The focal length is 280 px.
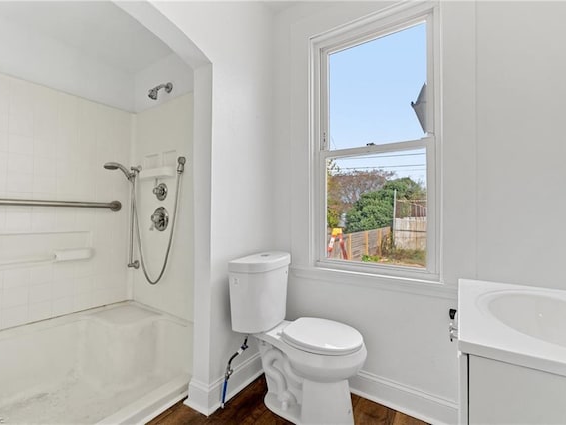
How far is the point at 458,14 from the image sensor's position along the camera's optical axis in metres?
1.31

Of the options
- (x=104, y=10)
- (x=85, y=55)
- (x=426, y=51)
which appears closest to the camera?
(x=426, y=51)

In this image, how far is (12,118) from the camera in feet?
6.02

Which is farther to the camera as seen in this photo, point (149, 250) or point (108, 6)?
point (149, 250)

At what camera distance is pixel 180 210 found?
83.5 inches

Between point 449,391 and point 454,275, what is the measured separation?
0.56 meters

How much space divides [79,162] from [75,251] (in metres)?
0.68

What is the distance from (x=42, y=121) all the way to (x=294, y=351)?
2245mm

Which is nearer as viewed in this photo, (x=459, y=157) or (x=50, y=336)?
(x=459, y=157)

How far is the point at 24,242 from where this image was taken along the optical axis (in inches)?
73.7

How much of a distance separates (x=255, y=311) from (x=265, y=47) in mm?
1710

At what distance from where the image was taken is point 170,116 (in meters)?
2.21

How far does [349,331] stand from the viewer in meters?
1.39

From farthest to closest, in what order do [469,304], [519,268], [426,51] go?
[426,51] > [519,268] > [469,304]

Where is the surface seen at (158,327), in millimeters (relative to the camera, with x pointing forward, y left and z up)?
(2037, 900, -836)

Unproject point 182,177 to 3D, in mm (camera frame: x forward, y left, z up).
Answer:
(2110, 753, 268)

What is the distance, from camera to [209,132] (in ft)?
4.94

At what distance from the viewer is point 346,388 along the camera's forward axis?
1309 millimetres

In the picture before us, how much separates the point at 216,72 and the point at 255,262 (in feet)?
3.47

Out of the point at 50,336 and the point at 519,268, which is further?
the point at 50,336

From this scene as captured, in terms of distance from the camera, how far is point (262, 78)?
1873mm

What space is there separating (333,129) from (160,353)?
194 cm

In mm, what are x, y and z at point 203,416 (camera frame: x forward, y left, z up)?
(1419, 401, -1035)
